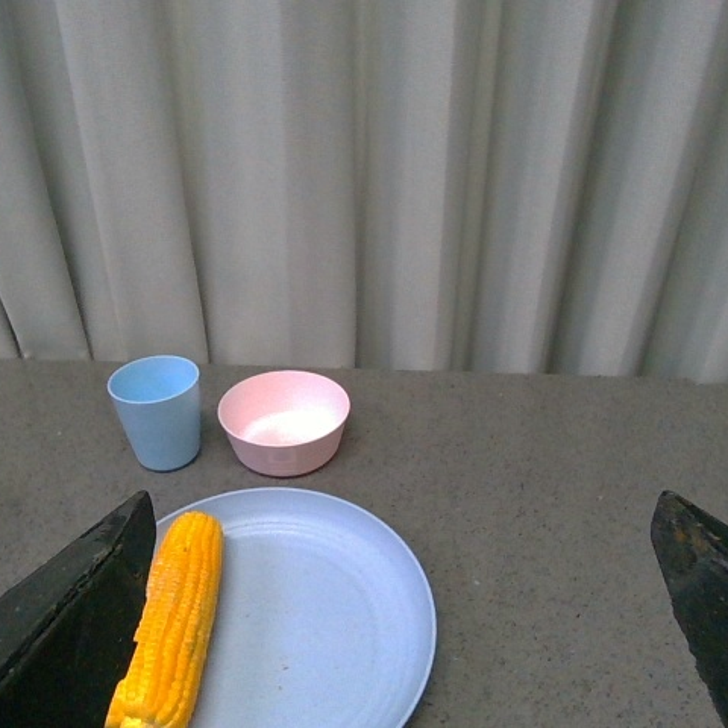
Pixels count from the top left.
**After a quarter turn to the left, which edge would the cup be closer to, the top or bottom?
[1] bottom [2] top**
[1]

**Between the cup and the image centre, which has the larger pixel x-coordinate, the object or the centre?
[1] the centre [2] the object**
[1]

